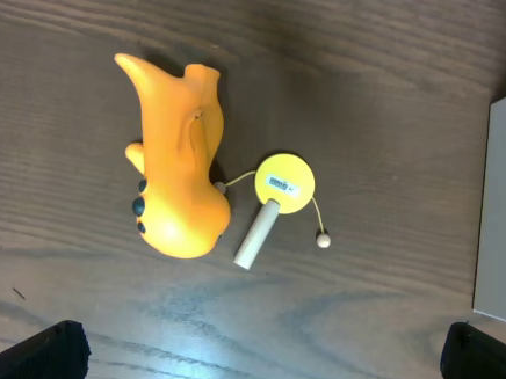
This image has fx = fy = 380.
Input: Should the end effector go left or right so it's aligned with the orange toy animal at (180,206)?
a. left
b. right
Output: a
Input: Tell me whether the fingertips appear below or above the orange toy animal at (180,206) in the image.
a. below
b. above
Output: a
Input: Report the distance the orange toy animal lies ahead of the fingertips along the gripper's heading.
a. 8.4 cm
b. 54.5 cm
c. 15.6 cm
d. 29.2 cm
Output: c
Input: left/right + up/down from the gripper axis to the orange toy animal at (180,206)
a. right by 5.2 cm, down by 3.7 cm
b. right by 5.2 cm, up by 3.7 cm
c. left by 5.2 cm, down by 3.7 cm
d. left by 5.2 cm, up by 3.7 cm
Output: c
